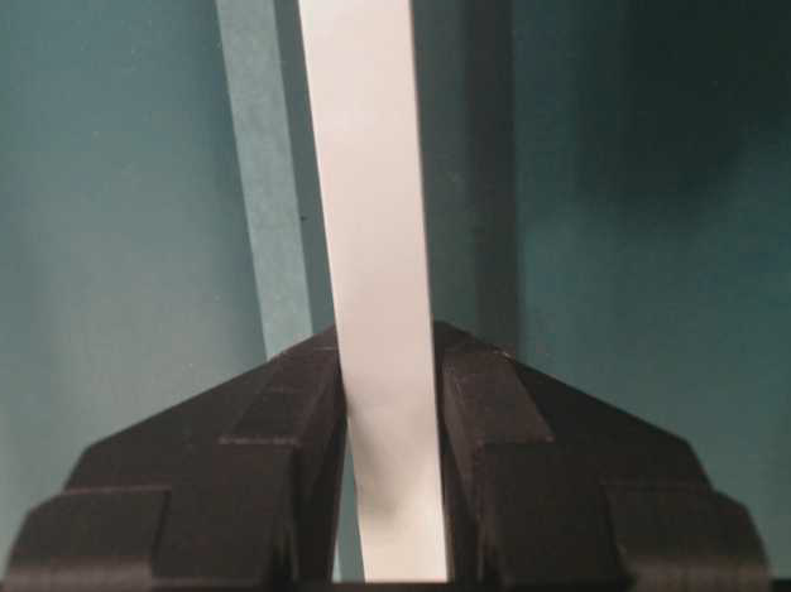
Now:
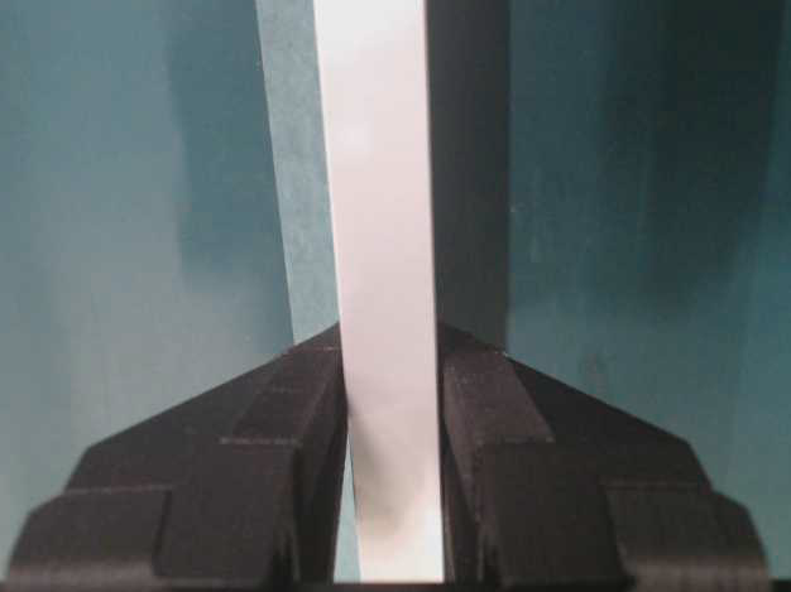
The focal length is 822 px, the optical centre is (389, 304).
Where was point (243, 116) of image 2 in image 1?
[205, 95]
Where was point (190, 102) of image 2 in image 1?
[153, 82]
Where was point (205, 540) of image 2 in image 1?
on the gripper
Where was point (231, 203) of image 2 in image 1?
[196, 179]
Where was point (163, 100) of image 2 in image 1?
[128, 80]
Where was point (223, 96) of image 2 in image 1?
[185, 76]
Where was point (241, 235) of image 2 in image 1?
[206, 209]
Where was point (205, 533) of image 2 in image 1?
on the gripper
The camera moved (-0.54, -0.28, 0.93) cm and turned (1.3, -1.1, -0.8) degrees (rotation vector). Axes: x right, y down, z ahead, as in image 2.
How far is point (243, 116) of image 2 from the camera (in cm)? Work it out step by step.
Match in image 1: (205, 95)
Lens distortion: small
With the camera's turn undone = (205, 95) rotated by (-1.3, 1.1, 0.8) degrees = (225, 113)
Disparity in x = 225 - 243 = -18 px
Pixels from centre = 225 - 389 = -164 px
Depth = (focal length * move right - pixels from centre * move ahead) / disparity = (822 * (-0.54) - (-164) * 0.93) / (-18) = (-443.88 - (-152.52)) / (-18) = -291.36 / (-18) = 16.2 cm
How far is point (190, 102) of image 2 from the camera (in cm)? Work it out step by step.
Match in image 1: (153, 82)
Lens distortion: small
With the camera's turn undone = (153, 82) rotated by (-1.3, 1.1, 0.8) degrees = (174, 100)
Disparity in x = 174 - 190 = -16 px
Pixels from centre = 174 - 389 = -215 px
Depth = (focal length * move right - pixels from centre * move ahead) / disparity = (822 * (-0.54) - (-215) * 0.93) / (-16) = (-443.88 - (-199.95)) / (-16) = -243.93 / (-16) = 15.2 cm
